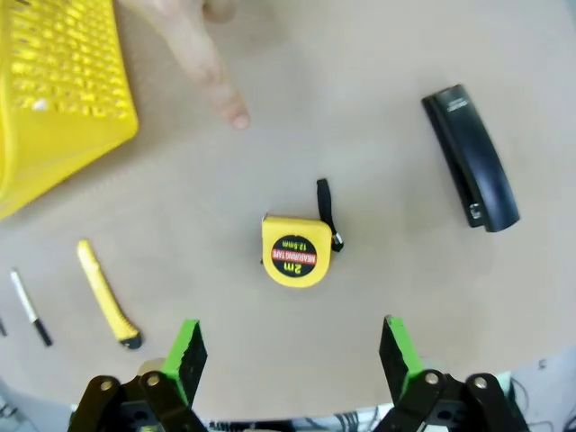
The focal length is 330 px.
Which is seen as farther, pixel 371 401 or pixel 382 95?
pixel 371 401

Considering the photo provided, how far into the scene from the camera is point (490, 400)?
0.230 feet

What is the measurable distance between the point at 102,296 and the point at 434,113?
0.396 metres

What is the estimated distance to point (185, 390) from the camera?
0.101m

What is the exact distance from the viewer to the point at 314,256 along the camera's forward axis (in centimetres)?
25.9

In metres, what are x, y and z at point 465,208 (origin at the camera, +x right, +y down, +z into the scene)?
(0.149, -0.015, 0.238)

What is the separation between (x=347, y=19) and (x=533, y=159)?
19.6 cm

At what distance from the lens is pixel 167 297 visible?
0.366 meters

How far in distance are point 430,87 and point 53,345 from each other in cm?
64.6

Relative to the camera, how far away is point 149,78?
0.975 feet

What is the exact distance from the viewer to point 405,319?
0.956 feet

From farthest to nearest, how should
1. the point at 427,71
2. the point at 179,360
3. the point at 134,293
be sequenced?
the point at 134,293 > the point at 427,71 > the point at 179,360

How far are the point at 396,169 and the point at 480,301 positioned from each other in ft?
0.488

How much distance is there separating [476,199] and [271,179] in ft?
0.574

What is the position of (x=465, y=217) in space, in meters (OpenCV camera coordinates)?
(0.156, -0.008, 0.250)

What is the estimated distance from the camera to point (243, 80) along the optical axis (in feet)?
0.893

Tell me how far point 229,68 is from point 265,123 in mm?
63

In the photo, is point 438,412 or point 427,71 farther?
point 427,71

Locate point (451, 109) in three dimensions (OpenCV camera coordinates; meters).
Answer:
(0.124, -0.086, 0.209)

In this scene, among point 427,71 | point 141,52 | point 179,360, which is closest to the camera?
point 179,360

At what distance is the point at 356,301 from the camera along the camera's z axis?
0.302 meters

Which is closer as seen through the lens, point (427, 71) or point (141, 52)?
point (427, 71)

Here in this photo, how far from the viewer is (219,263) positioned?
33.5cm
